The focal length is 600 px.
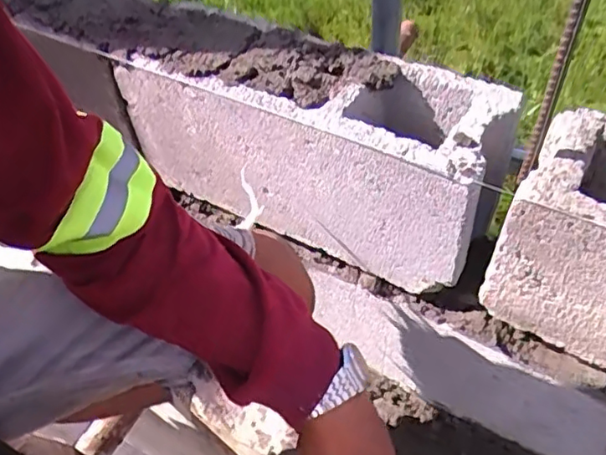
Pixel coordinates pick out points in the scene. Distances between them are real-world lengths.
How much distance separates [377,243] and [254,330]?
0.22 m

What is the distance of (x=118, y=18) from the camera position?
0.67 meters

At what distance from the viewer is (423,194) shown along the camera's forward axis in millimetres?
518

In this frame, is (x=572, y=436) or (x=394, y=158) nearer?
(x=394, y=158)

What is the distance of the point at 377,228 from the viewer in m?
0.59

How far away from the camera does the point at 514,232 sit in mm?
493

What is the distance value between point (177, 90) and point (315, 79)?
14.4cm

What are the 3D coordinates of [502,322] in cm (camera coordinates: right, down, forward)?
(20.3, 9.6, 60.9)

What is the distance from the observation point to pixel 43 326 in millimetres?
471

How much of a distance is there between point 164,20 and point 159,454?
92.2 cm

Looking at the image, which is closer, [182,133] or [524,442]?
[182,133]

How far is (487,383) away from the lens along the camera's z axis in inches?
27.12

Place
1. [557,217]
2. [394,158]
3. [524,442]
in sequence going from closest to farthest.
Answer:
1. [557,217]
2. [394,158]
3. [524,442]

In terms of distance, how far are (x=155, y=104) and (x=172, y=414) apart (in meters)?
0.51

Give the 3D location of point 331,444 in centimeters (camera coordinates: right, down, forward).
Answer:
(2.0, 15.4, 42.6)

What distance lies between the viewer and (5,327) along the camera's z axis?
1.529 feet

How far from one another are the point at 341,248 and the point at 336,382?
0.23 metres

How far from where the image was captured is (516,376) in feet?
2.12

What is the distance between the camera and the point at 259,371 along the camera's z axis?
0.43 metres

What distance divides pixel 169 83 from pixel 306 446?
375mm

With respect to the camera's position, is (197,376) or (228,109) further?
(228,109)

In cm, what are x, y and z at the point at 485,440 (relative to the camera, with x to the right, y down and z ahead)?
(23.4, 27.4, 77.3)

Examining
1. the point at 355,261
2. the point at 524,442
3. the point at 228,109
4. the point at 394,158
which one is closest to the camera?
the point at 394,158
